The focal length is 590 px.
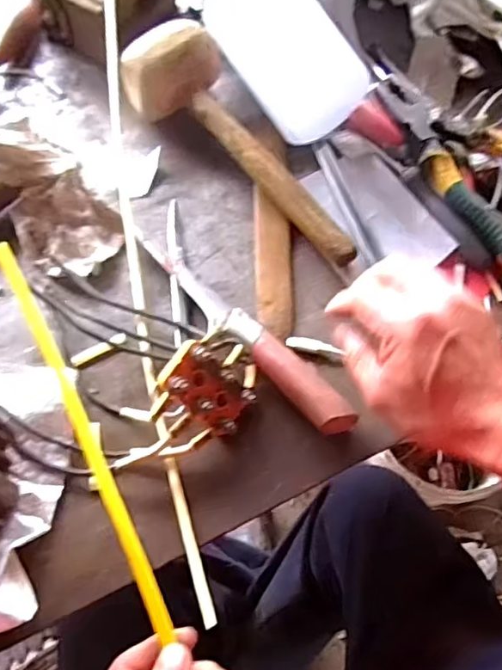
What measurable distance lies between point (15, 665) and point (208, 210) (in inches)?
22.67

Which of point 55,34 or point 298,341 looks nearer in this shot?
point 298,341

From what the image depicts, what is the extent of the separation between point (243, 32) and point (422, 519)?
18.19 inches

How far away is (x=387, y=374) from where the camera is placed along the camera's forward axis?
337mm

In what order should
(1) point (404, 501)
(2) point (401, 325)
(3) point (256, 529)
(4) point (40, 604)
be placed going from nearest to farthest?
1. (2) point (401, 325)
2. (4) point (40, 604)
3. (1) point (404, 501)
4. (3) point (256, 529)

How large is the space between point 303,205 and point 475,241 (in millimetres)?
138

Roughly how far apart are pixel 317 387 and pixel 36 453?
202mm

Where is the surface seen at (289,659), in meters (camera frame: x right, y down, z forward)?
(0.052, 0.438, 0.752)

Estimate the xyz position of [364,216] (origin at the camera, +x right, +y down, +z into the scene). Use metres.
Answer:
(0.096, -0.099, 0.509)

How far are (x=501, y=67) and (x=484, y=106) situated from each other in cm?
4.7

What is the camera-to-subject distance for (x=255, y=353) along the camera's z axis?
424 millimetres

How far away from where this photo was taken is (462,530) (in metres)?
0.979

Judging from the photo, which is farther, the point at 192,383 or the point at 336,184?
the point at 336,184

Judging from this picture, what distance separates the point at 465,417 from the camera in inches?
12.61

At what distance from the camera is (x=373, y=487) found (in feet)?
1.904

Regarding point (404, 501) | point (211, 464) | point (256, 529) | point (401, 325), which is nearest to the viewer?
point (401, 325)

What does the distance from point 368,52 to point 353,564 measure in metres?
0.483

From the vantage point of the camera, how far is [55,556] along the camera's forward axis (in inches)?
14.94

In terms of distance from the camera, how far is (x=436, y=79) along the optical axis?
0.557 m

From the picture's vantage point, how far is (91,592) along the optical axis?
373mm

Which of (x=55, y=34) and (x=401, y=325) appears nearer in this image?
(x=401, y=325)

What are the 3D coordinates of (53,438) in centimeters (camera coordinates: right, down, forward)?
(-13.8, 7.3, 40.7)

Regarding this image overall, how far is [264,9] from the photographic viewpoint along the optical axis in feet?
1.669
